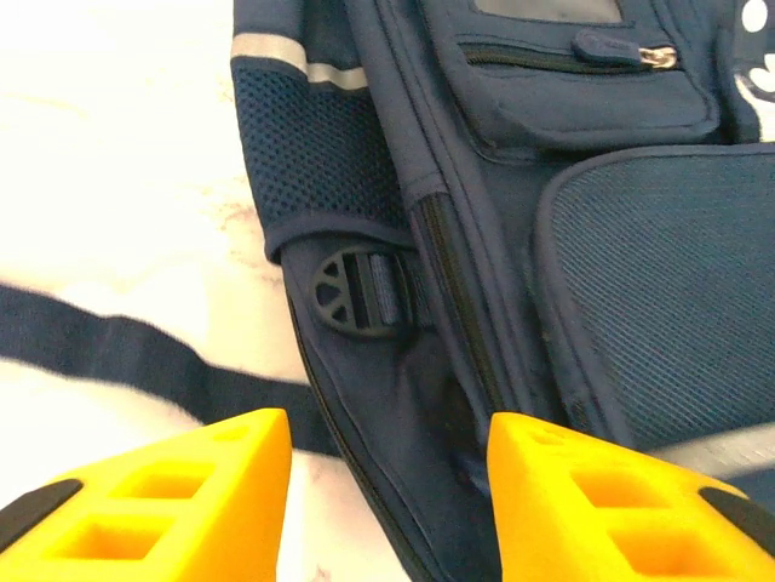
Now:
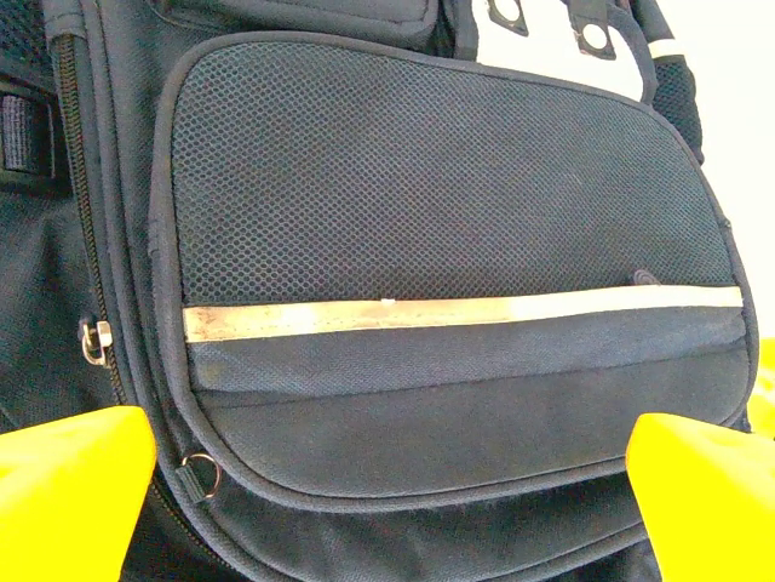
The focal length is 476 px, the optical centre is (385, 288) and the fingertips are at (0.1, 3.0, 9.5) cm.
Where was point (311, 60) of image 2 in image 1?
[641, 174]
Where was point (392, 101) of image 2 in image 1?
[716, 198]
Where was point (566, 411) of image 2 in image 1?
out of view
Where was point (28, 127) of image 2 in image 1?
[391, 281]
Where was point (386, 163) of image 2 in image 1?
[732, 262]
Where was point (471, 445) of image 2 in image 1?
out of view
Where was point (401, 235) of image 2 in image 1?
out of view
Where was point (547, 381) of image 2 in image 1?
out of view
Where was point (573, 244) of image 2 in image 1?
out of view
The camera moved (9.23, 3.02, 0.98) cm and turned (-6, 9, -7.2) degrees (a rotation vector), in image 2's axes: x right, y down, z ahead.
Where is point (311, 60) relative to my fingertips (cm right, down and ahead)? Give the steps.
Same point in image 1: (641, 174)
Lens distortion: small
Without the rotation = (641, 174) rotated by (6, -9, 7.2) degrees = (571, 157)
Parallax in x = 571 − 311 = 260 px
Pixels from centre = 571 − 385 = 186 px
Depth = (focal length × move right − pixels from centre × move ahead) ÷ parallax = (476 × 9.23 − 186 × 0.98) ÷ 260 = (4393.48 − 182.28) ÷ 260 = 4211.2 ÷ 260 = 16.2 cm
Right of the camera = (x − centre x) × depth ÷ focal length = (311 − 385) × 16.2 ÷ 476 = -2.5 cm
Down from the camera = (y − centre y) × depth ÷ focal length = (60 − 288) × 16.2 ÷ 476 = -7.8 cm
From the fingertips = (right, down, depth) − fingertips = (-2.5, -7.8, 16.2) − (0.1, 3.0, 9.5) = (-2.6, -10.8, 6.7) cm
Is that point where the fingertips would close? no
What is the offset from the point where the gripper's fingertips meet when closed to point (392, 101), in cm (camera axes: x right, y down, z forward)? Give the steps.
Same point in image 1: (716, 198)
Lens distortion: small
Without the rotation = (716, 198) rotated by (6, -9, 7.2) degrees = (631, 191)
Parallax in x = 631 − 392 = 239 px
Pixels from centre = 631 − 385 = 246 px
Depth = (focal length × move right − pixels from centre × move ahead) ÷ parallax = (476 × 9.23 − 246 × 0.98) ÷ 239 = (4393.48 − 241.08) ÷ 239 = 4152.4 ÷ 239 = 17.4 cm
Right of the camera = (x − centre x) × depth ÷ focal length = (392 − 385) × 17.4 ÷ 476 = 0.3 cm
Down from the camera = (y − centre y) × depth ÷ focal length = (101 − 288) × 17.4 ÷ 476 = -6.8 cm
From the fingertips = (right, down, depth) − fingertips = (0.3, -6.8, 17.4) − (0.1, 3.0, 9.5) = (0.2, -9.8, 7.9) cm
Is that point where the fingertips would close? no
